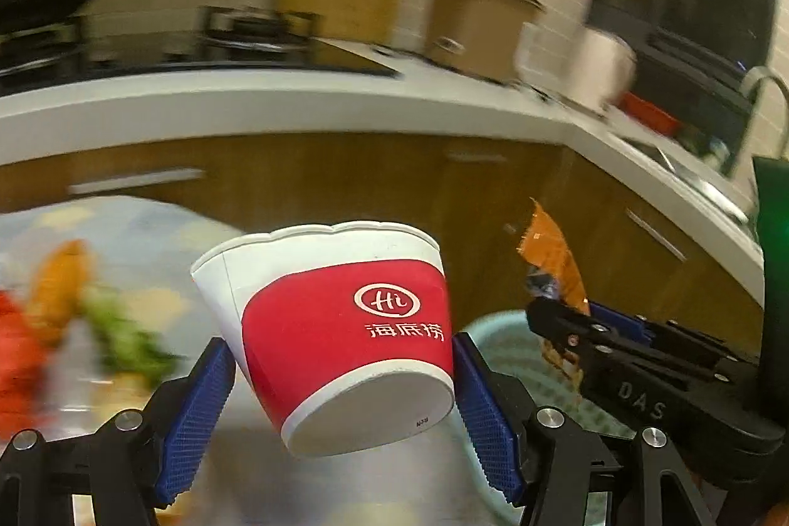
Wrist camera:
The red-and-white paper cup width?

6.3 cm

